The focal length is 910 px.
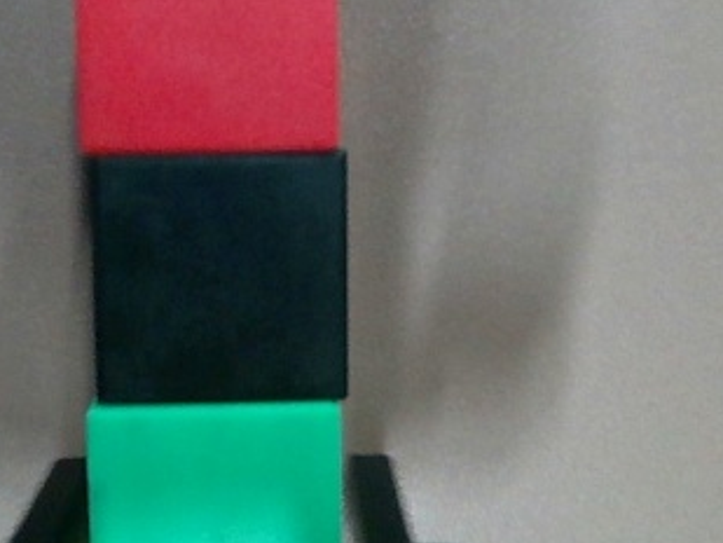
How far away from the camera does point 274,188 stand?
118 mm

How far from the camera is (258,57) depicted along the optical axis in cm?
11.4

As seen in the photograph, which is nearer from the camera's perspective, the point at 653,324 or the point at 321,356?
the point at 321,356

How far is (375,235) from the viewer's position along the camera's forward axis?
0.525 ft

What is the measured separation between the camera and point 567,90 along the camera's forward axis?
0.160m

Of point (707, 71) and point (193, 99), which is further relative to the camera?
point (707, 71)

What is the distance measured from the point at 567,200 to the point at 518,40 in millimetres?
29

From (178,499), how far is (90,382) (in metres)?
0.042

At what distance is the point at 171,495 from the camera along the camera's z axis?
0.407ft

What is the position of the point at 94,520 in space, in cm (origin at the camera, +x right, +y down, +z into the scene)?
(-3.6, 3.4, 12.4)

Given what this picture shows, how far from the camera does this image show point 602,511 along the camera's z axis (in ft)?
0.573

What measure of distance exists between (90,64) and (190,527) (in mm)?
63

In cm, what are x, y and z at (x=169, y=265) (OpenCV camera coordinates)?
(-2.5, -0.1, 11.8)

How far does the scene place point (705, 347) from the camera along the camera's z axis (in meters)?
0.171

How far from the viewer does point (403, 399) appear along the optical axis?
16.6 centimetres

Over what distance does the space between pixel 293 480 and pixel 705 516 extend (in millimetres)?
90

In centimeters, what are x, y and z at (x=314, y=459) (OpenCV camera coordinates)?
(-0.7, 2.5, 12.6)

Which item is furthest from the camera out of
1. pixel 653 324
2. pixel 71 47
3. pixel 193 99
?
pixel 653 324

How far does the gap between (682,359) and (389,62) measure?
76mm

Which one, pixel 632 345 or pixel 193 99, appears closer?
pixel 193 99

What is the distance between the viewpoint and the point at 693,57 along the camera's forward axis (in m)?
0.162

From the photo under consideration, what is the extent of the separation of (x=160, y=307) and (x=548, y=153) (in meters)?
0.077

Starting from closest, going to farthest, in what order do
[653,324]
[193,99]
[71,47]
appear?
[193,99]
[71,47]
[653,324]
